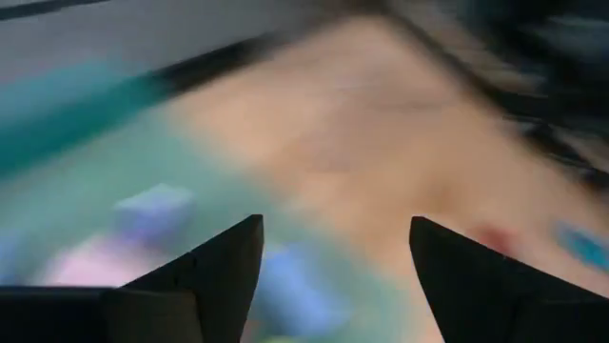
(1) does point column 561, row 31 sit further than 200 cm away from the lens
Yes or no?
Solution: no
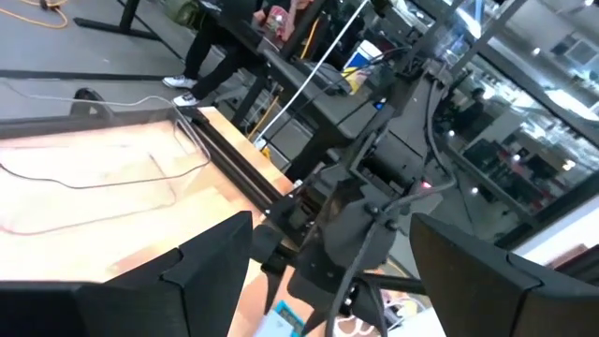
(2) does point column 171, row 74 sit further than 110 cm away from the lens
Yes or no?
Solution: yes
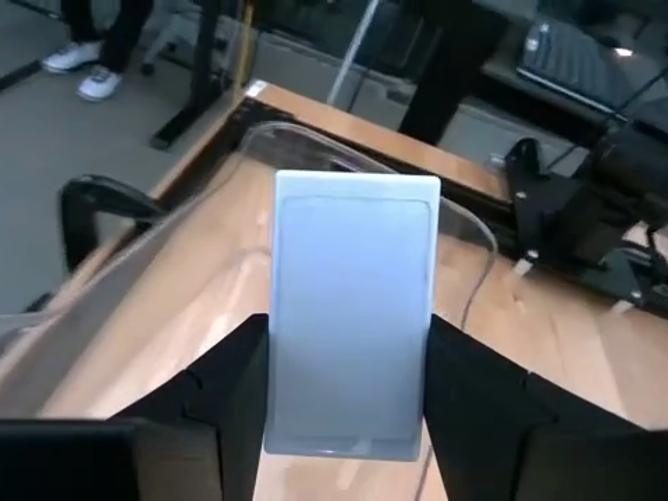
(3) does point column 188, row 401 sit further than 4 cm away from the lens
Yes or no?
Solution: yes
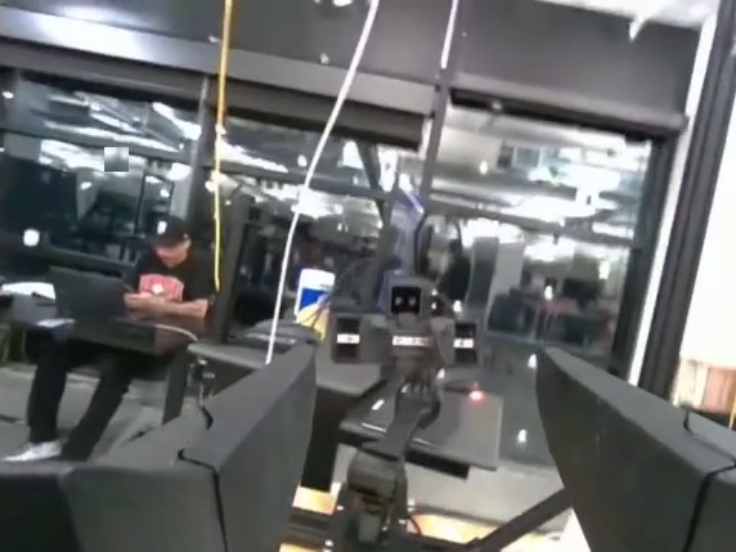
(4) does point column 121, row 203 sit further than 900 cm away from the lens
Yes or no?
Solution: no
